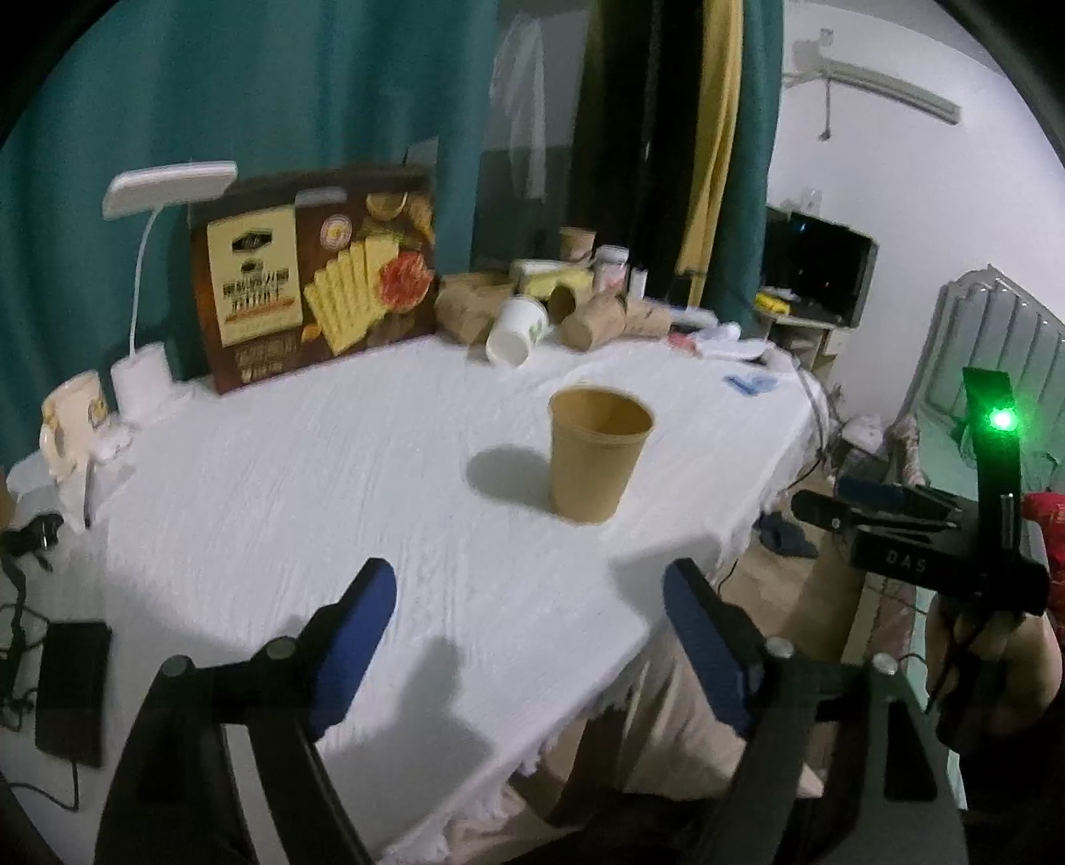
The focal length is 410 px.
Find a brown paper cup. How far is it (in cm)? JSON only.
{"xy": [582, 440], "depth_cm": 24.6}
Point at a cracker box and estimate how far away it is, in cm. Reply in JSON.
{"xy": [308, 268], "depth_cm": 41.4}
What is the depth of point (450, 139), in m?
0.497
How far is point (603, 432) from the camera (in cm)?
30.5
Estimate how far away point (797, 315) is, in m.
1.198
